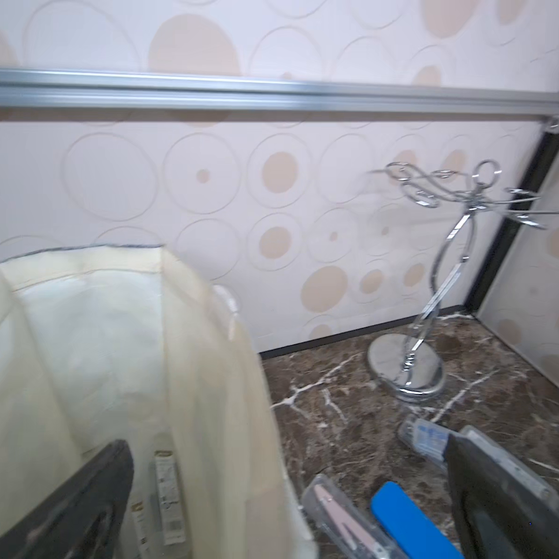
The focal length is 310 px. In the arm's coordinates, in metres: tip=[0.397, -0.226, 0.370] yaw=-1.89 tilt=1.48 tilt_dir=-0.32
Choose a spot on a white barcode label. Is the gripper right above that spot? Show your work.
White barcode label: pixel (166, 464)
Where the gripper would land: below the image
Error right in the image ≈ -0.133 m
Error up in the image ≈ 0.173 m
Image right, in the arm's axes = (cos(yaw), sin(yaw)) = (cos(-1.89), sin(-1.89)) = (-0.314, -0.949)
Image up, in the arm's axes = (-sin(yaw), cos(yaw)) = (0.949, -0.314)
Move = error right × image right + error up × image up = -0.133 × (-0.314, -0.949) + 0.173 × (0.949, -0.314) = (0.206, 0.072) m
Target = tip + move = (0.397, -0.226) + (0.206, 0.072) = (0.603, -0.154) m
Distance to move = √(0.206² + 0.072²) = 0.218 m
Lined up (within 0.02 m)? 0.218 ≥ 0.02, so no
